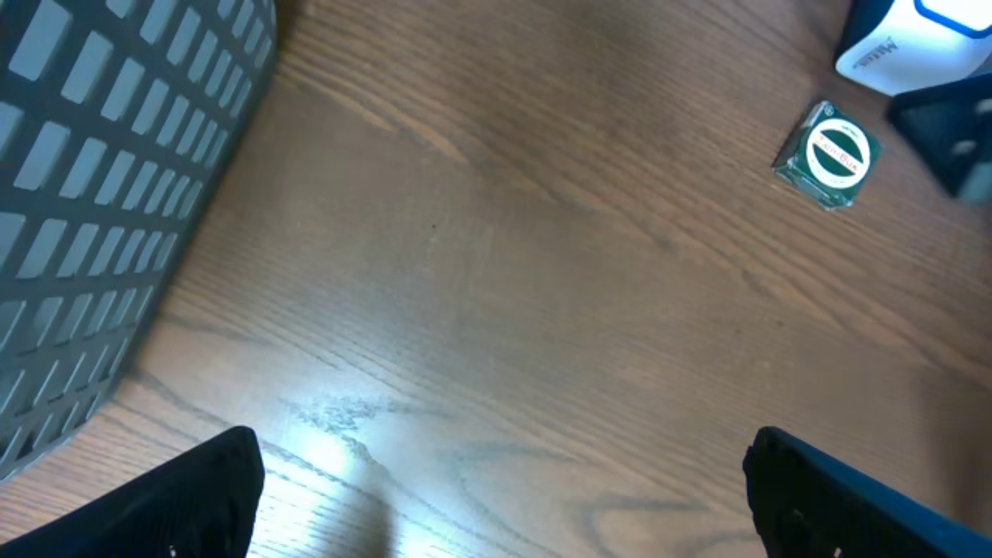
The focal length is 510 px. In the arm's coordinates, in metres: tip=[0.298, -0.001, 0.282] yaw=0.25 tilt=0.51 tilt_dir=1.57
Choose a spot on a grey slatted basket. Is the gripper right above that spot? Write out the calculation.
Grey slatted basket: pixel (109, 186)
Spot straight below the gripper: (441, 337)
Offset right in the image ~ -0.158 m
Offset up in the image ~ 0.080 m
Image right, in the arm's axes = (cos(yaw), sin(yaw)) = (cos(0.25), sin(0.25)) = (0.969, 0.247)
Image up, in the arm's axes = (-sin(yaw), cos(yaw)) = (-0.247, 0.969)
Move = offset right * image right + offset up * image up = -0.158 * (0.969, 0.247) + 0.080 * (-0.247, 0.969) = (-0.173, 0.038) m
New position = tip + move = (0.298, -0.001) + (-0.173, 0.038) = (0.125, 0.037) m
Length of the move = sqrt((-0.173)**2 + 0.038**2) = 0.177 m
Lined up (within 0.02 m)? 0.177 >= 0.02, so no
